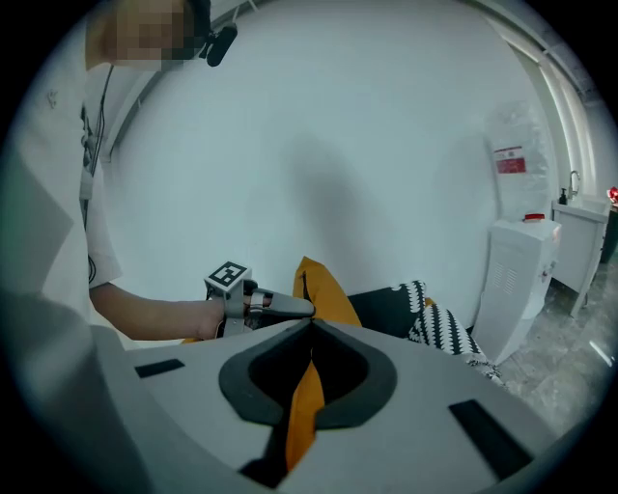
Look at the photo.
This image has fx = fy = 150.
The range from the camera to the spot at (439, 234) is 524 mm.
From the lens, the spot at (410, 217) is about 533 mm away.
The range from the camera to the spot at (287, 263) is 689 mm.
Comparing the spot at (198, 298) with the spot at (311, 160), the nearer to the camera is the spot at (311, 160).
The spot at (435, 246) lies at roughly 542 mm from the camera.
From where the picture was taken, the spot at (319, 246) is about 638 mm away.
